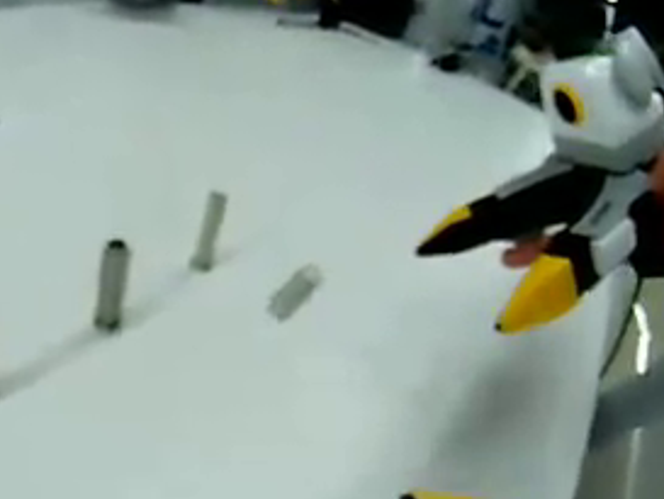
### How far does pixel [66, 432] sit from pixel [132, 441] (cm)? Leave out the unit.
3.2

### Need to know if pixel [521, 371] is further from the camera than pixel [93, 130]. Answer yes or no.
No.

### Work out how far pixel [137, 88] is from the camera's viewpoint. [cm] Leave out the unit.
60.0

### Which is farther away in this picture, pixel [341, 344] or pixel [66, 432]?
pixel [341, 344]

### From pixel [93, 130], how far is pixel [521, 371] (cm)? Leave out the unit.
45.2

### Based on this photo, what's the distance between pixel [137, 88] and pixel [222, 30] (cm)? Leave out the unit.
55.3

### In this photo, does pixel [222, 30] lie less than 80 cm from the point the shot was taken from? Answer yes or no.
No.

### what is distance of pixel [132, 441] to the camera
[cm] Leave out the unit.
22.0

